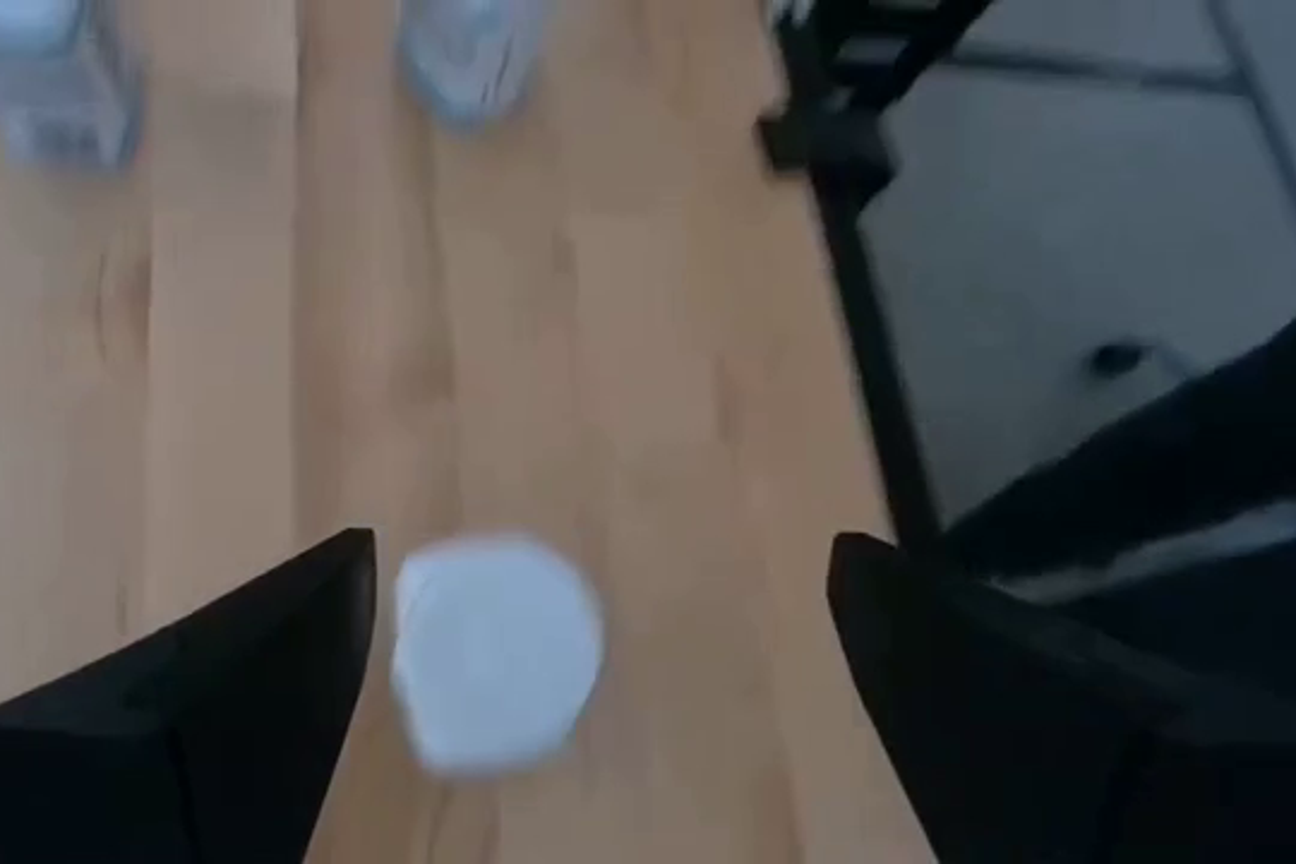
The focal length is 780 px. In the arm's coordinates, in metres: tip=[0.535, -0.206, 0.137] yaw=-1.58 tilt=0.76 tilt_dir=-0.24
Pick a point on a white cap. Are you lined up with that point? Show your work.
White cap: at (498, 651)
Spot straight below the gripper: (543, 629)
Offset right in the picture: about -0.009 m
Offset up in the picture: about -0.004 m
Picture right, in the arm's axes = (cos(yaw), sin(yaw)) = (cos(-1.58), sin(-1.58)) = (-0.009, -1.000)
Picture up, in the arm's axes = (-sin(yaw), cos(yaw)) = (1.000, -0.009)
Move = offset right * picture right + offset up * picture up = -0.009 * (-0.009, -1.000) + (-0.004) * (1.000, -0.009) = (-0.004, 0.009) m
New position = tip + move = (0.535, -0.206) + (-0.004, 0.009) = (0.531, -0.197) m
Length of the move = sqrt((-0.004)^2 + 0.009^2) = 0.010 m
Lined up (within 0.02 m)? 0.010 < 0.02, so yes
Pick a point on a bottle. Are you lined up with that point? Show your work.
Bottle: at (471, 39)
Spot straight below the gripper: (543, 629)
Offset right in the picture: about -0.019 m
Offset up in the picture: about 0.187 m
Picture right, in the arm's axes = (cos(yaw), sin(yaw)) = (cos(-1.58), sin(-1.58)) = (-0.009, -1.000)
Picture up, in the arm's axes = (-sin(yaw), cos(yaw)) = (1.000, -0.009)
Move = offset right * picture right + offset up * picture up = -0.019 * (-0.009, -1.000) + 0.187 * (1.000, -0.009) = (0.187, 0.017) m
New position = tip + move = (0.535, -0.206) + (0.187, 0.017) = (0.722, -0.189) m
Length of the move = sqrt(0.187^2 + 0.017^2) = 0.188 m
Lined up (within 0.02 m)? 0.188 >= 0.02, so no
